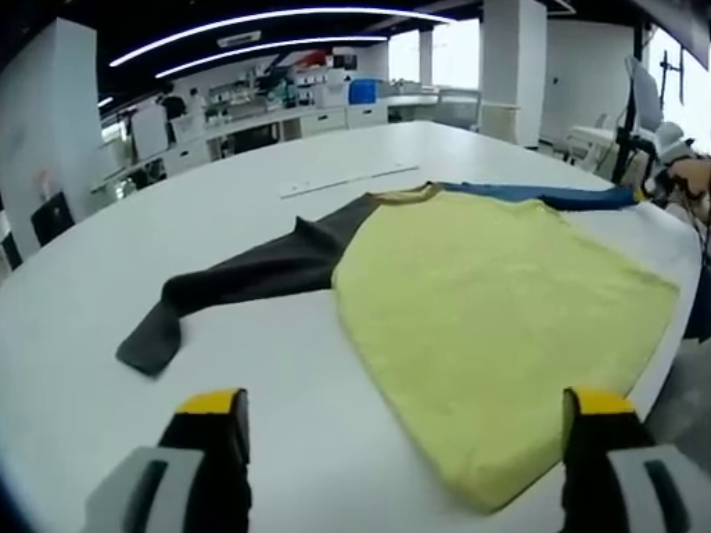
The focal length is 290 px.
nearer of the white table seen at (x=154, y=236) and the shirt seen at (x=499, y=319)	the shirt
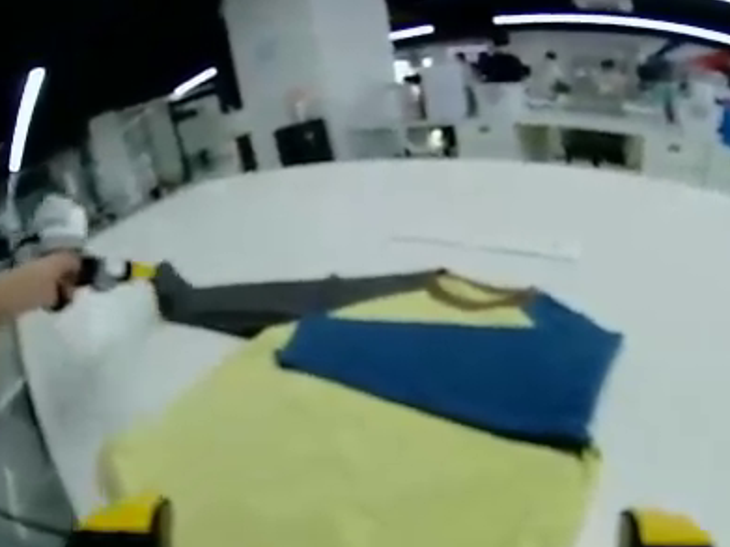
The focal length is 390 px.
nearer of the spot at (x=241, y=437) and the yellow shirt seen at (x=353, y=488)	the yellow shirt seen at (x=353, y=488)
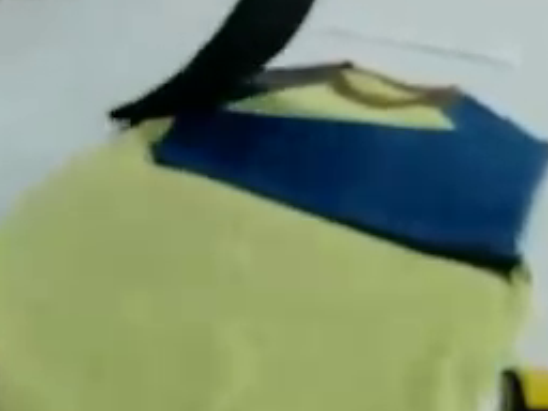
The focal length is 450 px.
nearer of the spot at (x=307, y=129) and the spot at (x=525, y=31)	the spot at (x=307, y=129)
